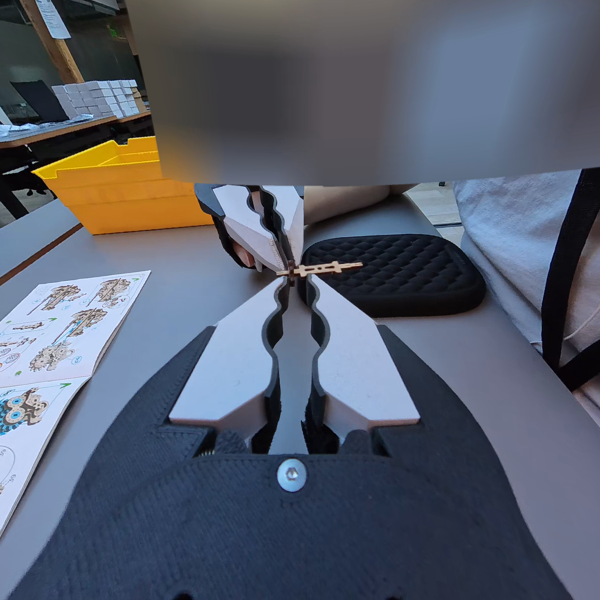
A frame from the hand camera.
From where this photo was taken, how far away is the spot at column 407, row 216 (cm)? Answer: The depth is 38.4 cm.
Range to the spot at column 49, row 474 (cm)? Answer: Close to 16.0 cm.
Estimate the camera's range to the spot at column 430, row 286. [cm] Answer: 23.5 cm.
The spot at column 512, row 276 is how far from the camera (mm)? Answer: Its depth is about 208 mm.
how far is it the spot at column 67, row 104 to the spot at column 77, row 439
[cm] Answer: 341.9 cm or so.
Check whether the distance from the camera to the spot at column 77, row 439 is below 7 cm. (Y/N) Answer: N
